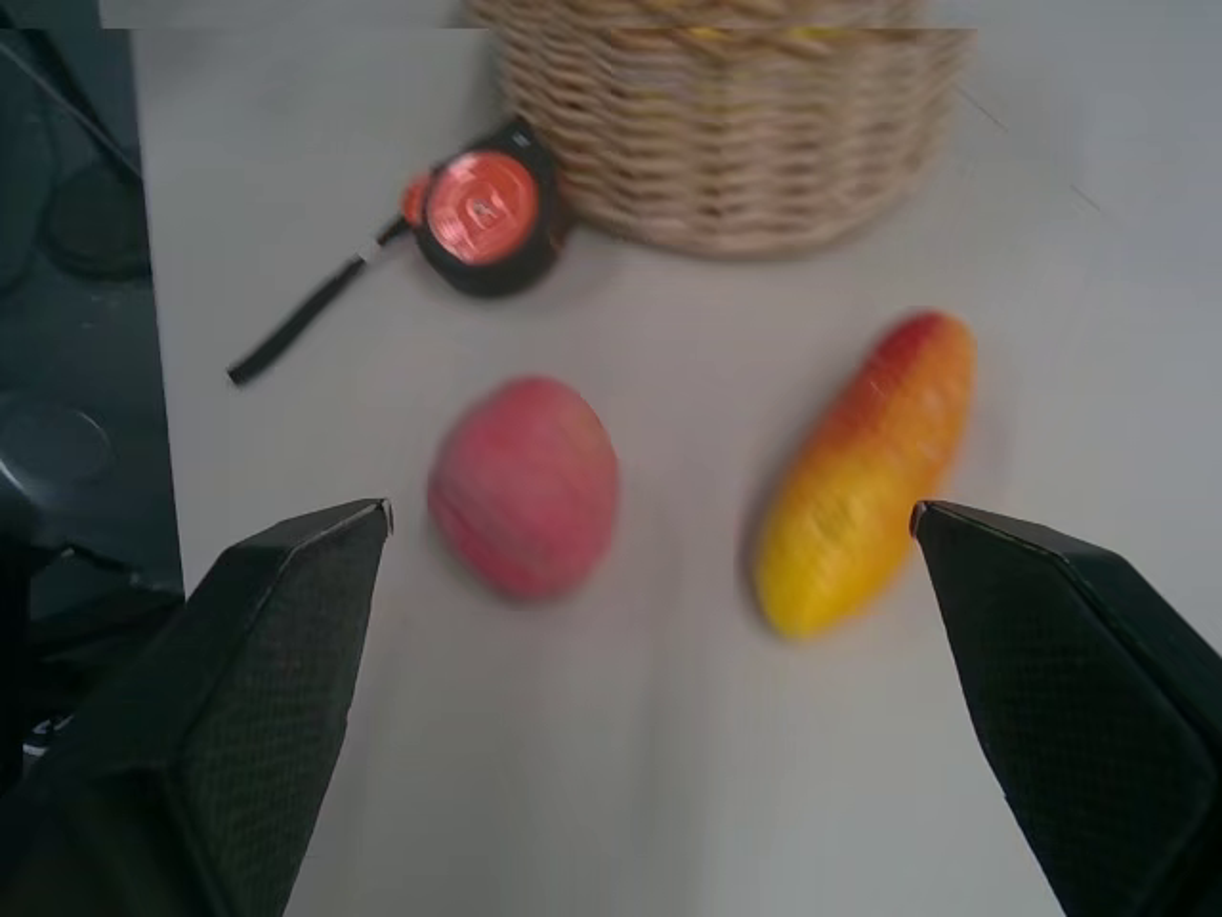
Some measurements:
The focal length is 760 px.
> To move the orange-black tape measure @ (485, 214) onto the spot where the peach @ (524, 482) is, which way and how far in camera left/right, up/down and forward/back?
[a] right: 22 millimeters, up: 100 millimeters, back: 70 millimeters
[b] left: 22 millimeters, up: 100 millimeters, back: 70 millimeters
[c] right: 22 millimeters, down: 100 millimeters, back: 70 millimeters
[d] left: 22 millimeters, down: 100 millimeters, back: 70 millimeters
[c] right: 22 millimeters, down: 100 millimeters, back: 70 millimeters
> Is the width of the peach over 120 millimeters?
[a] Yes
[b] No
[b] No
